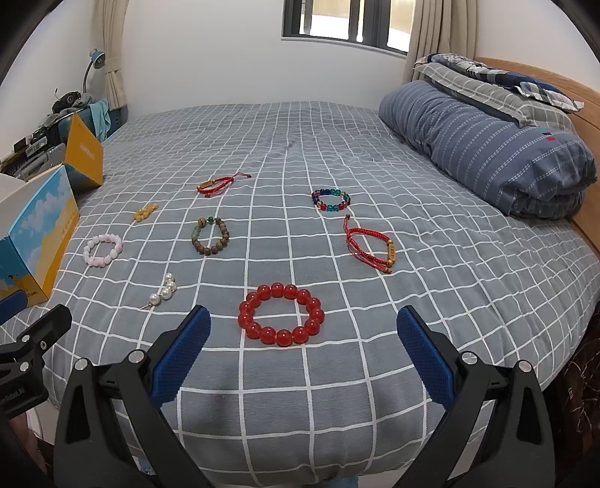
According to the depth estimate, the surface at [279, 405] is 13.4 centimetres from the camera.
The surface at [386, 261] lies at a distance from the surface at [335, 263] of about 6.1 centimetres.
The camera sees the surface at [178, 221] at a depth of 29.6 centimetres.
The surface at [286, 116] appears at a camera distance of 90.7 centimetres.
